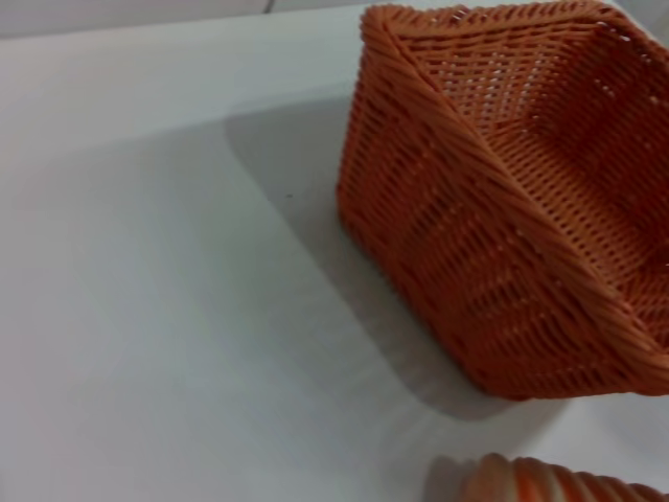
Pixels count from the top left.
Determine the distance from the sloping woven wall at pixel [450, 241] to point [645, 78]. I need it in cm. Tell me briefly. approx 22.6cm
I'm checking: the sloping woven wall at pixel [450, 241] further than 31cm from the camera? no
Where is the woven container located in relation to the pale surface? The woven container is on top of the pale surface.
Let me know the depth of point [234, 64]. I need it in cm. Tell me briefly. About 35.3cm from the camera.
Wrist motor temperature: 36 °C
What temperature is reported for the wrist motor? The wrist motor temperature is reported as 36 °C.
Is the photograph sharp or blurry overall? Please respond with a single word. Blurry
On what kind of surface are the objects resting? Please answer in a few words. A plain white surface
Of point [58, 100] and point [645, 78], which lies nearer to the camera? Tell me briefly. Going with point [58, 100].
